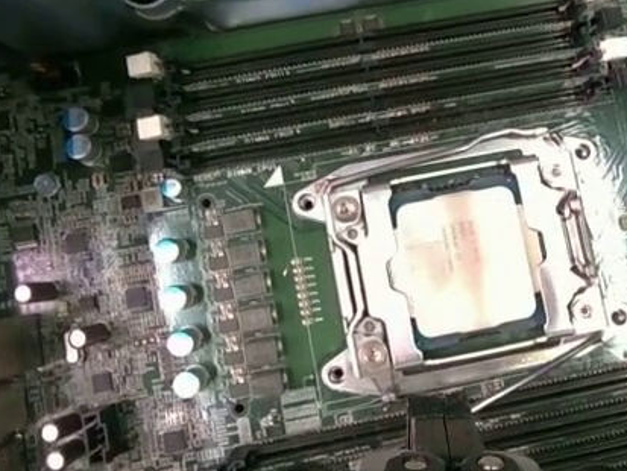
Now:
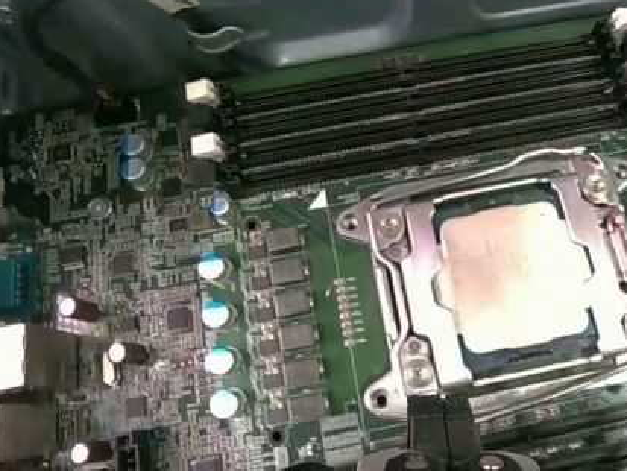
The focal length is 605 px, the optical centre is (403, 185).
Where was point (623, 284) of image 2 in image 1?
[573, 269]
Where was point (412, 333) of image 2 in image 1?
[367, 315]
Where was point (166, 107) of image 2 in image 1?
[108, 75]
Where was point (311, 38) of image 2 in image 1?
out of view
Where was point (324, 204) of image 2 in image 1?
[279, 182]
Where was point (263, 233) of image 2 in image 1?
[218, 212]
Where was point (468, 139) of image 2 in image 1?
[428, 114]
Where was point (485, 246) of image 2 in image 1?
[440, 231]
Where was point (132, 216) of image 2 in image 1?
[82, 192]
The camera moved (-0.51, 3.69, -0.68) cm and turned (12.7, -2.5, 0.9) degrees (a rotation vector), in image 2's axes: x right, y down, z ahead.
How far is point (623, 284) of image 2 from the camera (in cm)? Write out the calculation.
Match in image 1: (573, 269)
Lens distortion: small
Corrected for the turn = (573, 269) rotated by (-12.7, 2.5, -0.9) degrees = (615, 412)
Disparity in y = 412 - 284 = 128 px
Pixels from centre = 412 - 185 = 227 px
Depth = (focal length × move down - pixels from centre × move ahead) / disparity = (605 × 3.69 - 227 × (-0.68)) / 128 = (2232.45 - (-154.36)) / 128 = 2386.81 / 128 = 18.6 cm
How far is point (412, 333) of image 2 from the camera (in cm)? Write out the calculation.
Match in image 1: (367, 315)
Lens distortion: small
Corrected for the turn = (367, 315) rotated by (-12.7, 2.5, -0.9) degrees = (395, 465)
Disparity in y = 465 - 333 = 132 px
Pixels from centre = 465 - 185 = 280 px
Depth = (focal length × move down - pixels from centre × move ahead) / disparity = (605 × 3.69 - 280 × (-0.68)) / 132 = (2232.45 - (-190.4)) / 132 = 2422.85 / 132 = 18.4 cm
